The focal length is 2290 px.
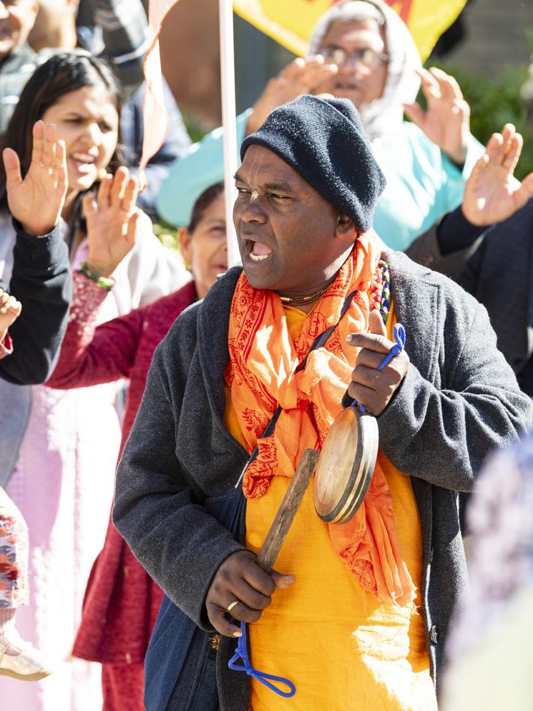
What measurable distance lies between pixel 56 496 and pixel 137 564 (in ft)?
2.67

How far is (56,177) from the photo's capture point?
20.7 ft

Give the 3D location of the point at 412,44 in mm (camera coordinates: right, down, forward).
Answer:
(545, -1161, 8571)

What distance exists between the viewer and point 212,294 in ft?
16.7

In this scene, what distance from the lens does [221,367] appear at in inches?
191

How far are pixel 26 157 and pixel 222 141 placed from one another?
3.10 feet

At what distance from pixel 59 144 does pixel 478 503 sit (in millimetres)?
4399

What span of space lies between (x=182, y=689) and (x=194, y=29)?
13657mm

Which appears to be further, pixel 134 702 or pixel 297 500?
pixel 134 702

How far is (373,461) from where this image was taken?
4.10 meters

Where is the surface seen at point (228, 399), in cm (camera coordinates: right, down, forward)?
(-8, 9, 491)

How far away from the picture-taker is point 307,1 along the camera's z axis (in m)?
9.04

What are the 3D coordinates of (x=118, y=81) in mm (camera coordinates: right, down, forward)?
(-520, -963, 8056)

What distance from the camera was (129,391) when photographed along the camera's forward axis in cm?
665

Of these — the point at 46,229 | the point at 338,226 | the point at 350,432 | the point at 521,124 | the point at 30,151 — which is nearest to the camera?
the point at 350,432

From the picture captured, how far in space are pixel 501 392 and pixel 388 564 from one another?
500 millimetres

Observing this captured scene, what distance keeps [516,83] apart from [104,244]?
954cm

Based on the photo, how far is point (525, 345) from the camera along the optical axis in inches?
275

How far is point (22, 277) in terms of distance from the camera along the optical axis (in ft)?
20.2

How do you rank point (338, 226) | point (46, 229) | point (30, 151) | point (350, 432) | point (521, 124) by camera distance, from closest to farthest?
point (350, 432), point (338, 226), point (46, 229), point (30, 151), point (521, 124)

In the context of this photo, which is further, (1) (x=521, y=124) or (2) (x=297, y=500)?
(1) (x=521, y=124)

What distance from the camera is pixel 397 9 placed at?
9.04 metres
